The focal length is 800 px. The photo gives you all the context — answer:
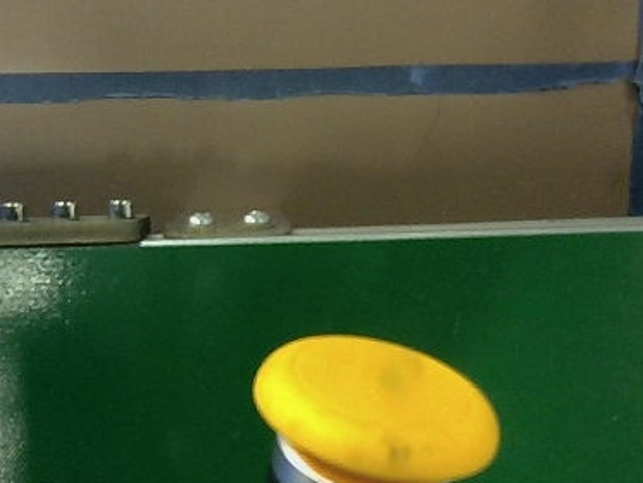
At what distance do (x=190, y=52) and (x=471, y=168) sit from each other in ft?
0.34

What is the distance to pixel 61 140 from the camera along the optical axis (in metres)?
0.27

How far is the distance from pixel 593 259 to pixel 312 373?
0.11 metres

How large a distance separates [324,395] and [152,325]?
8.5 cm

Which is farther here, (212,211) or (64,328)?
(212,211)

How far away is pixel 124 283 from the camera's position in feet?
0.66

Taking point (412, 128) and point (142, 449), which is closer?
point (142, 449)

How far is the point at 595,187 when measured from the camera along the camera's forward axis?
0.929 feet

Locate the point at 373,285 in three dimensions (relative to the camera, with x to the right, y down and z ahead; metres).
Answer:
(0.013, 0.011, 0.208)

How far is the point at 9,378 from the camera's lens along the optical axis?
0.663 feet

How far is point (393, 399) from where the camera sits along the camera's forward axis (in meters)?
0.14

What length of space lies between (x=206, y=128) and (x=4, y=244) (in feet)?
0.30

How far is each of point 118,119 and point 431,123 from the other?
0.11 m

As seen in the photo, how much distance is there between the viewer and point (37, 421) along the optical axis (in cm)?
20.4

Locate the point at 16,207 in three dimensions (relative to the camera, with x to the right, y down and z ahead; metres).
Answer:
(-0.083, -0.009, 0.212)

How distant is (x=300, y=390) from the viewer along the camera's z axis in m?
0.13

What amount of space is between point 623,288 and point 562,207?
0.07m

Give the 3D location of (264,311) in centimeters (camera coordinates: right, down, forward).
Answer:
(-1.5, 1.8, 20.6)

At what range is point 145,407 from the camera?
0.675ft

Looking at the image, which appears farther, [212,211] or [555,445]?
[212,211]

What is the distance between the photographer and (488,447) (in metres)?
0.13
